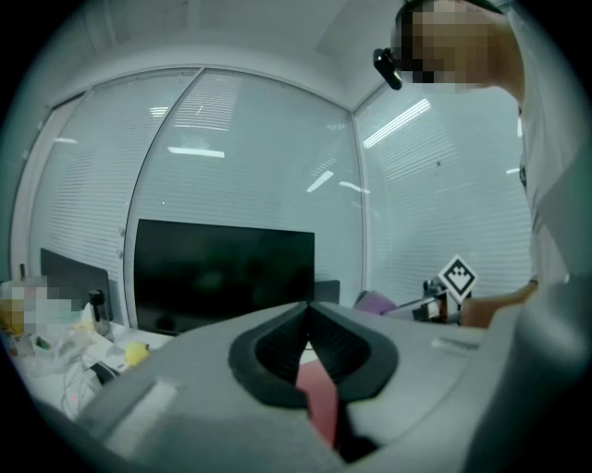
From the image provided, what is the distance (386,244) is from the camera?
0.754m

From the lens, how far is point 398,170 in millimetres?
684

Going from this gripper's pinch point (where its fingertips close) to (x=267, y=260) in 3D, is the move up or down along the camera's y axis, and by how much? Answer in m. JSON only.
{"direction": "down", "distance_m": 0.033}

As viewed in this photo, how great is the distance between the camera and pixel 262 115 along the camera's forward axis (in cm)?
67.9

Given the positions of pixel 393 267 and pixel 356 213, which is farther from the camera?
pixel 356 213

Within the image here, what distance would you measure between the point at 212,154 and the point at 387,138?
105.5 cm

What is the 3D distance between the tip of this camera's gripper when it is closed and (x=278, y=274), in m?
0.372

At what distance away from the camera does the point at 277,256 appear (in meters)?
0.470

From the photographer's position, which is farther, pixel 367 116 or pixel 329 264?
pixel 367 116

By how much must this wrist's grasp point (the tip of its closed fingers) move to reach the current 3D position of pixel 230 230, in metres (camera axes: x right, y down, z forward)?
(-0.237, -0.069, 0.319)

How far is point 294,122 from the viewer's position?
0.760m

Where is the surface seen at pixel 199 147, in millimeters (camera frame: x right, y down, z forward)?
(-507, -443, 540)

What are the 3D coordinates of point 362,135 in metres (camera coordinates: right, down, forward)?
(0.492, -0.805, 0.925)

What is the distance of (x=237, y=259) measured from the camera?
0.423 metres

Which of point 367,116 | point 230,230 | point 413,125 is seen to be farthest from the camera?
point 367,116

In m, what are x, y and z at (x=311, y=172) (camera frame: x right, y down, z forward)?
(0.062, -0.368, 0.768)

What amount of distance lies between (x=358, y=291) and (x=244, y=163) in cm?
100.2

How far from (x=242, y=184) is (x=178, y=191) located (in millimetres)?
302

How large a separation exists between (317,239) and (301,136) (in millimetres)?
653

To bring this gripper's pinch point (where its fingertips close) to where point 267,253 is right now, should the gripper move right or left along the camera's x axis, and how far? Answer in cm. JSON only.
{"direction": "left", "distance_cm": 11.8}

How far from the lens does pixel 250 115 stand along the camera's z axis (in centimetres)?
65.0

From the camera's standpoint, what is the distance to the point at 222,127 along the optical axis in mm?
587

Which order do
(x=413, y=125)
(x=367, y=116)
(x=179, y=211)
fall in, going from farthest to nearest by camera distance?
(x=367, y=116) > (x=413, y=125) > (x=179, y=211)

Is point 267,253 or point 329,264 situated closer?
point 267,253

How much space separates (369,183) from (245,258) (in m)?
0.910

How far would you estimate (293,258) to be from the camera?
489 mm

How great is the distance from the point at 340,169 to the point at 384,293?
0.832m
